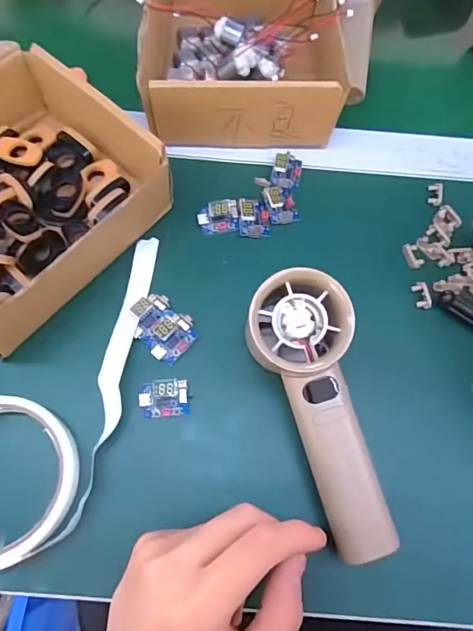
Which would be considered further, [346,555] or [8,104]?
[8,104]

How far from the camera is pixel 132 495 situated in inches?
10.65

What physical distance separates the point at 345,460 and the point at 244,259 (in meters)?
0.15

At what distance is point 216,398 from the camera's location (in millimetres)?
287

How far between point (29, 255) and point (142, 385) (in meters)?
0.12

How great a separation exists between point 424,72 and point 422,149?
14.4 centimetres

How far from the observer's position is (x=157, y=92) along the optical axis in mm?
306

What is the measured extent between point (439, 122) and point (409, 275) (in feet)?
0.77

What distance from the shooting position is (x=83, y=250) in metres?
0.27

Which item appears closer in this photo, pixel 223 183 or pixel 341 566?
pixel 341 566

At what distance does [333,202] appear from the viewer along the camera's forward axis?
342mm

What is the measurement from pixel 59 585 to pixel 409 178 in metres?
0.36

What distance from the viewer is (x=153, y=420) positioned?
0.916ft

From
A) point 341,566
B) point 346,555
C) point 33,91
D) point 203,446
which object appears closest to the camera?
point 346,555

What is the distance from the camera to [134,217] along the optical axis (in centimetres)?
29.4

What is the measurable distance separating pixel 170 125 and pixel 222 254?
0.337ft

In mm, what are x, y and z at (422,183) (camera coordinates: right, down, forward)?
(145, -103, 348)

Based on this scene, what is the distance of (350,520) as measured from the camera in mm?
242

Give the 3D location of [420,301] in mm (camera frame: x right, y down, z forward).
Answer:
(130, -10, 314)

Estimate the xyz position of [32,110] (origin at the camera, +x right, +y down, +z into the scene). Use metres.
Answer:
(-0.160, -0.161, 0.350)

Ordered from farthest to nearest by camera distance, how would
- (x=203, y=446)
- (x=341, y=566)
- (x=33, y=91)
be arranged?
1. (x=33, y=91)
2. (x=341, y=566)
3. (x=203, y=446)

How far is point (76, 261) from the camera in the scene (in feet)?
0.89

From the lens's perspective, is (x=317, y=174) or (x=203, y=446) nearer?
(x=203, y=446)
